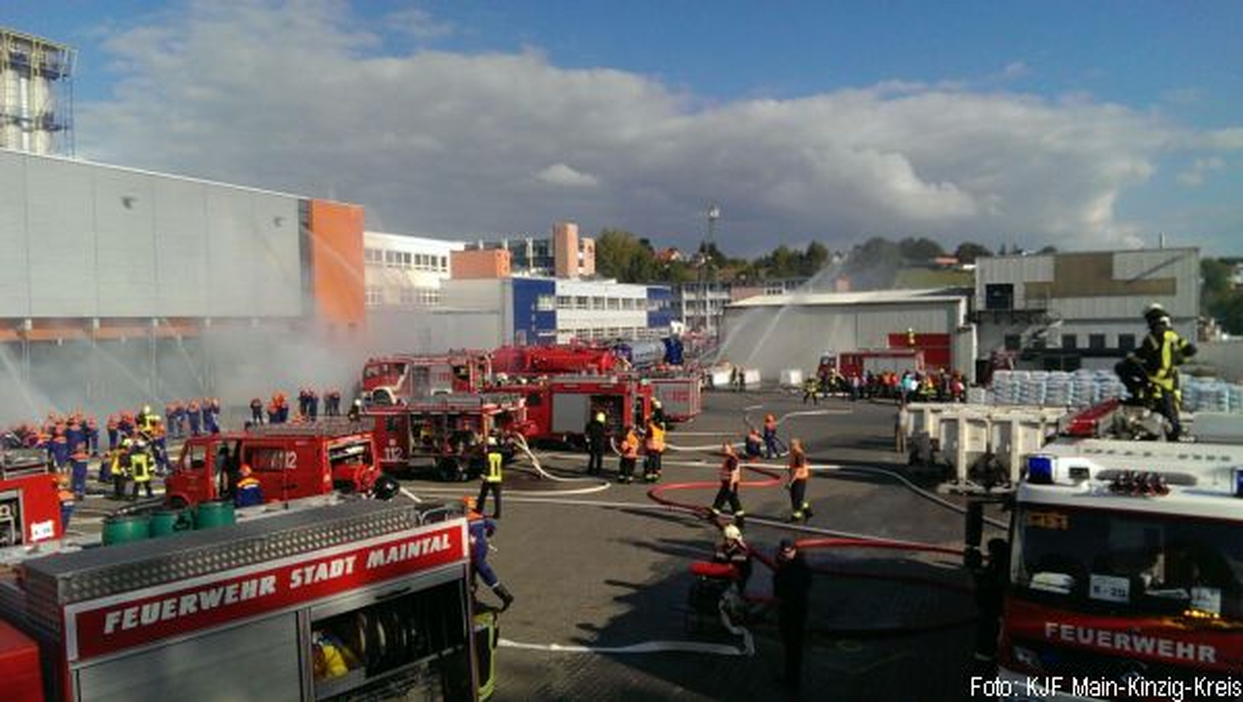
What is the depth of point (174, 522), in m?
6.340
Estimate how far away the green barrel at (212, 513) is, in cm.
623.4
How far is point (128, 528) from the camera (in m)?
6.029
